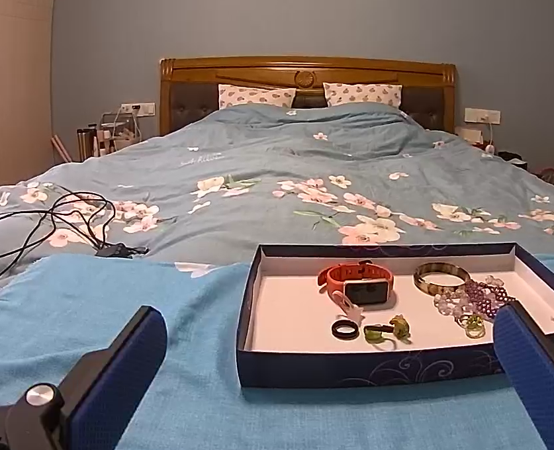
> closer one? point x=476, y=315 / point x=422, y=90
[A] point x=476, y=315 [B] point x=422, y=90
[A] point x=476, y=315
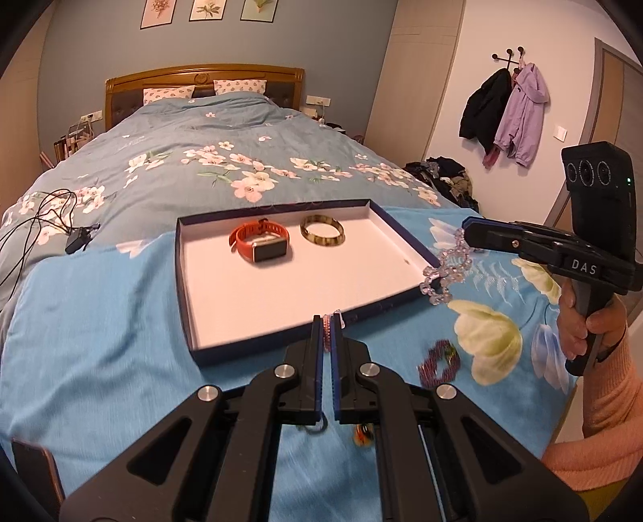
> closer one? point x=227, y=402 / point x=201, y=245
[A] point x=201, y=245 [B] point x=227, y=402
[B] point x=227, y=402
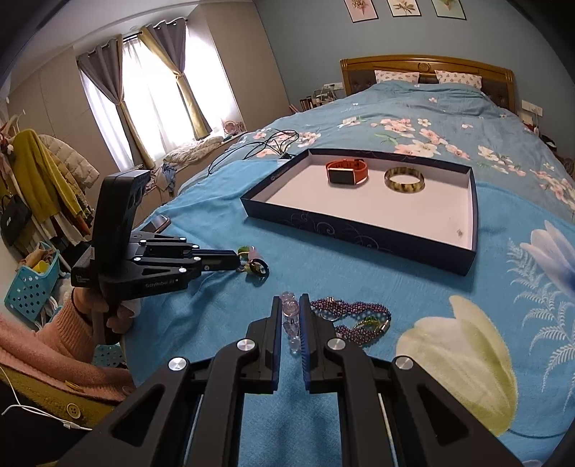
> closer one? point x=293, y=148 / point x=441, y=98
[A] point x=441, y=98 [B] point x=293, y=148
[B] point x=293, y=148
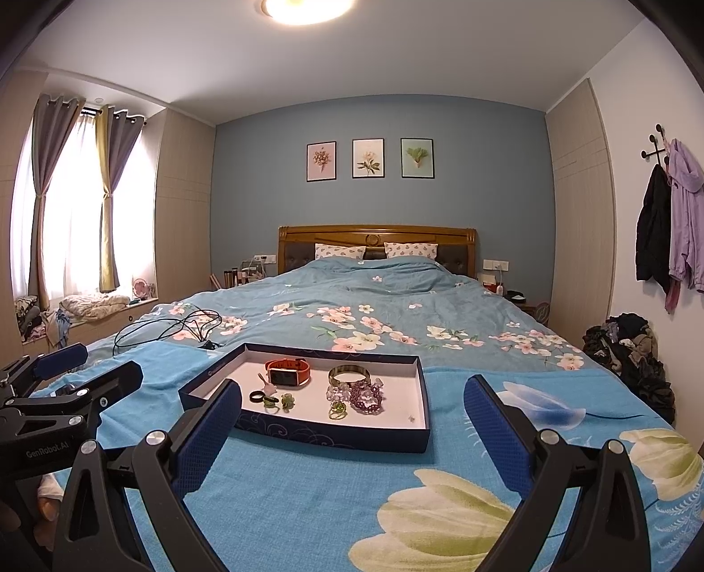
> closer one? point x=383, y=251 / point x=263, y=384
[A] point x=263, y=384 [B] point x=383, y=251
[A] point x=263, y=384
